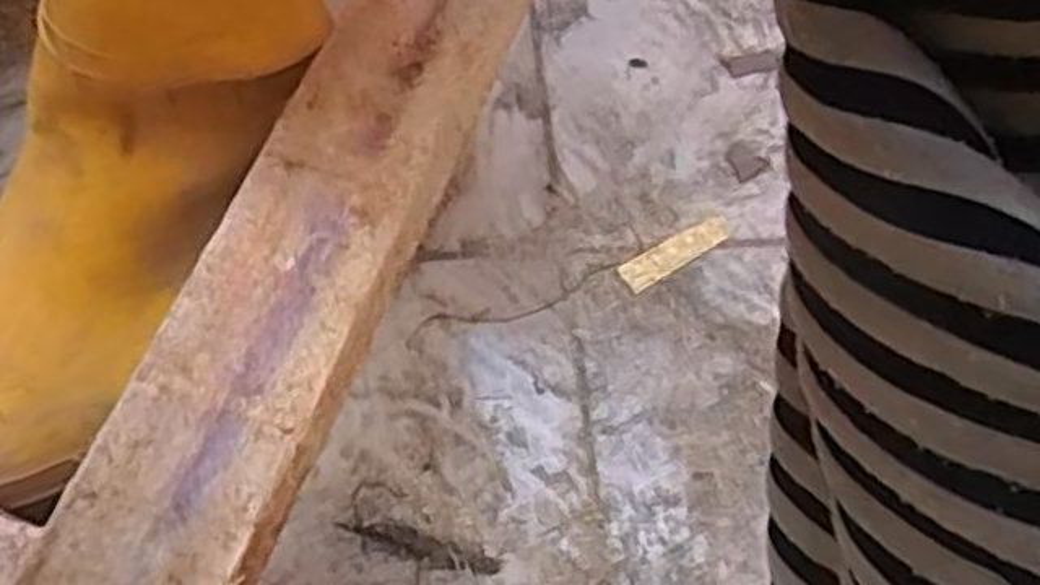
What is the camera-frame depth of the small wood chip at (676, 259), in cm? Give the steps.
Edge pixels: (623, 281), (727, 222)
Actual span parallel to the image plane ≈ 5.5 cm
Span in pixels = √((727 − 623)² + (281 − 222)²) = 120 px
Focal length ≈ 1010 px
Depth = focal length × actual span ÷ span in pixels = 1010 × 5.5 ÷ 120 = 46.3 cm
